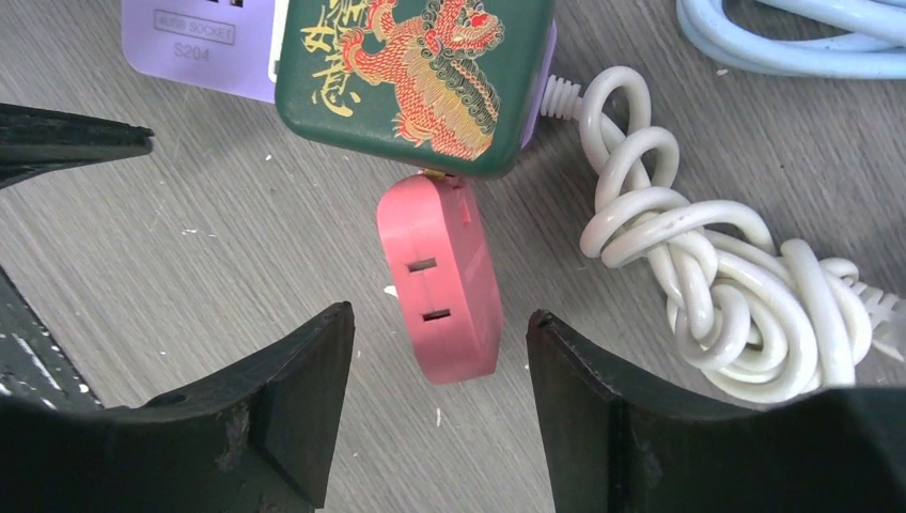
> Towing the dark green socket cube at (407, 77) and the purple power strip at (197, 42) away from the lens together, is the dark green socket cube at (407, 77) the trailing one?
Yes.
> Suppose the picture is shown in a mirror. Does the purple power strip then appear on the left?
No.
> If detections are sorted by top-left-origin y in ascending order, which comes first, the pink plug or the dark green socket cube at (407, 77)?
The dark green socket cube.
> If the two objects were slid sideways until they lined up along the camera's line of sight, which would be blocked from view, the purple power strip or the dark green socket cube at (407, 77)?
The purple power strip.
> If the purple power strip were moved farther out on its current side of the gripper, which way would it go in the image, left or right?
Left.
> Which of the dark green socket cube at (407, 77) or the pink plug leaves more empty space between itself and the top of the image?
The pink plug.
